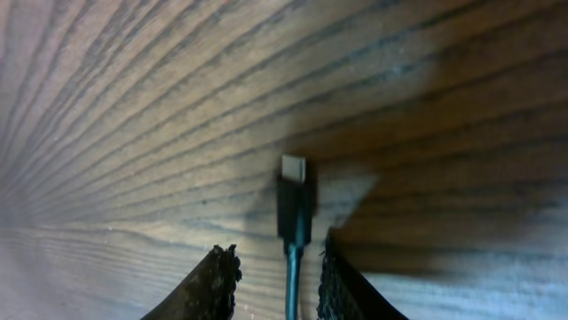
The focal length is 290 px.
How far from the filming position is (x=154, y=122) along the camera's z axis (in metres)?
0.111

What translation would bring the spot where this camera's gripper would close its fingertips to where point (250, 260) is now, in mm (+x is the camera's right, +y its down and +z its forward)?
(-13, 8, 25)

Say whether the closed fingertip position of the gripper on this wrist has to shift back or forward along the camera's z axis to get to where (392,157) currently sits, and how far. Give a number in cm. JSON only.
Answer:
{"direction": "back", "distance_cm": 2.2}

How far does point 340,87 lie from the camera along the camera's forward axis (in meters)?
0.072

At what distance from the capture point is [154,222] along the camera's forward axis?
14.4 centimetres

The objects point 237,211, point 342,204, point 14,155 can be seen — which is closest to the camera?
point 342,204

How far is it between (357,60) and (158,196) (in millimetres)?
106

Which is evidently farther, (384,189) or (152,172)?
(152,172)

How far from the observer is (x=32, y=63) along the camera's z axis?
5.32 inches

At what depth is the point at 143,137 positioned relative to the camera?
119 mm

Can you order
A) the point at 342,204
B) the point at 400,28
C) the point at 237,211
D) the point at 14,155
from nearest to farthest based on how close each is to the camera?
the point at 400,28, the point at 342,204, the point at 237,211, the point at 14,155

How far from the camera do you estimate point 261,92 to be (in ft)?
0.273

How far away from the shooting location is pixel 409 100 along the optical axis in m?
0.065

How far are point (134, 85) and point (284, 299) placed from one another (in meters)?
0.104

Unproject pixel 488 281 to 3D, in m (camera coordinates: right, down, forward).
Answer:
(0.054, 0.032, 0.075)

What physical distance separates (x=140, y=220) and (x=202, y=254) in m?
0.041

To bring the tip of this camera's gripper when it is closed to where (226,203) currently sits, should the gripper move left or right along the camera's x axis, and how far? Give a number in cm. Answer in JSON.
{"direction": "left", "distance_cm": 2.1}

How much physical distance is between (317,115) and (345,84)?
0.037 ft

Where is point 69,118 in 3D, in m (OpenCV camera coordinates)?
(-0.104, -0.020, 0.140)

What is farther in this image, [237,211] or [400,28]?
[237,211]

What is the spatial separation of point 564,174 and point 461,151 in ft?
0.060

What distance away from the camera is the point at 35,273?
1.044 ft

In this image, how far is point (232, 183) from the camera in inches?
4.14

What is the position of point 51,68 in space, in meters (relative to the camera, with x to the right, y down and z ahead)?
(-0.105, -0.041, 0.130)

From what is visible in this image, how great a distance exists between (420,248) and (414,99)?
0.042 m

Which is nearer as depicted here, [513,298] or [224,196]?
[513,298]

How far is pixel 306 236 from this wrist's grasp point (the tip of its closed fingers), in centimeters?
1.4
